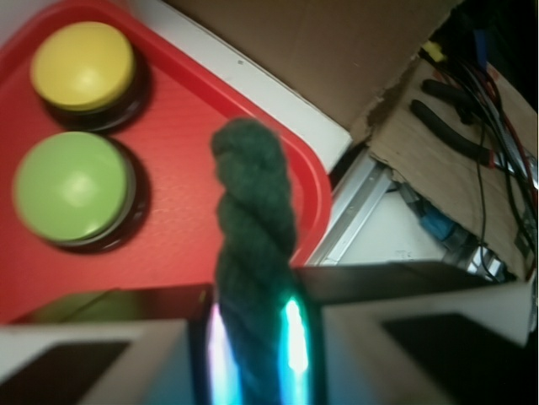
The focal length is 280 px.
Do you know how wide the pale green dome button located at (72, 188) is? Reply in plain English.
Probably around 0.073 m.

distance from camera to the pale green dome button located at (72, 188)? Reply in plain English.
Roughly 0.166 m from the viewpoint.

